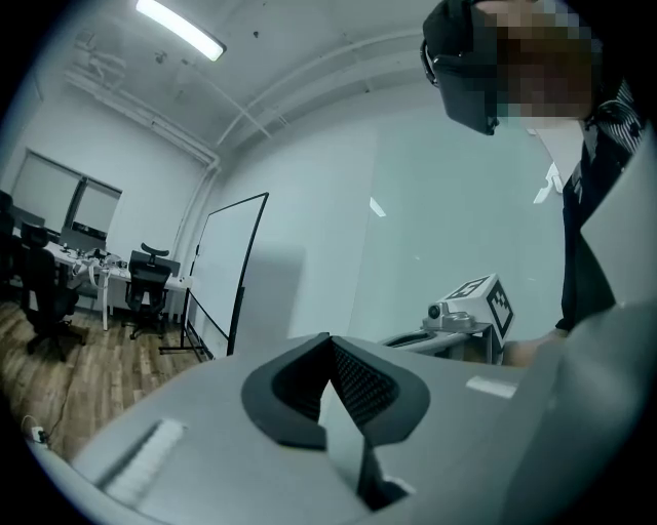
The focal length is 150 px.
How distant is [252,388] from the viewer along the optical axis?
0.050 metres

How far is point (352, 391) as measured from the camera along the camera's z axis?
73 millimetres

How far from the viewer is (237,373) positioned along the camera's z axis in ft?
0.186

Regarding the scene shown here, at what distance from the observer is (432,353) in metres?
0.120

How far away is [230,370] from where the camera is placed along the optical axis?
5.7cm

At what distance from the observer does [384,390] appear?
0.055 meters

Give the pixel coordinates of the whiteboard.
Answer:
(228, 274)

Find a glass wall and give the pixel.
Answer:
[452,226]
